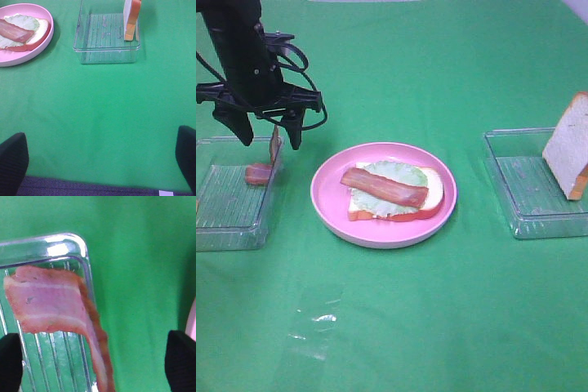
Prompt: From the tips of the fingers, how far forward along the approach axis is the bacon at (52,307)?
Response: 6.7 cm

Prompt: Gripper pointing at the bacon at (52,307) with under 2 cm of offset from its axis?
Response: No

